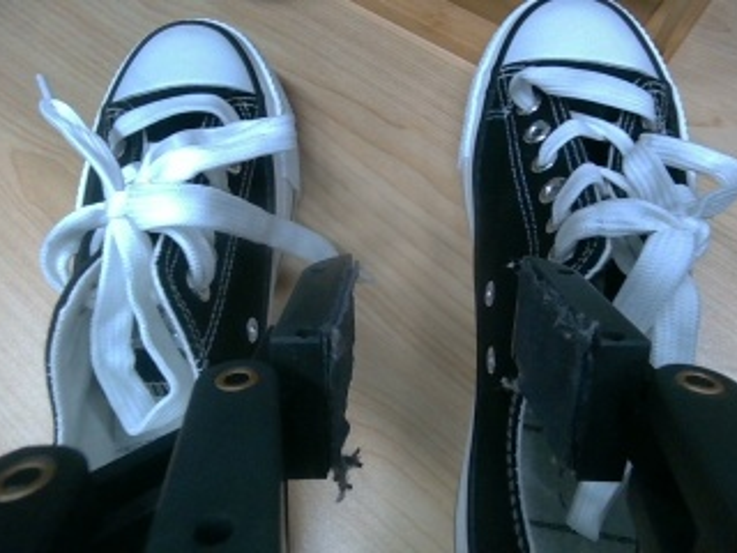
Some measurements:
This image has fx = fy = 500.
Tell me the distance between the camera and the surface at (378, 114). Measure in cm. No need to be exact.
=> 25 centimeters.
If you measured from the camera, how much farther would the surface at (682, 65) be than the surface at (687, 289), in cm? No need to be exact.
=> Estimated 14 centimeters.
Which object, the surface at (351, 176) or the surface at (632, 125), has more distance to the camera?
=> That would be the surface at (351, 176).
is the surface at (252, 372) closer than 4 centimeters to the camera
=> no
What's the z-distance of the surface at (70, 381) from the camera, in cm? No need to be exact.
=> Looks like 15 centimeters.
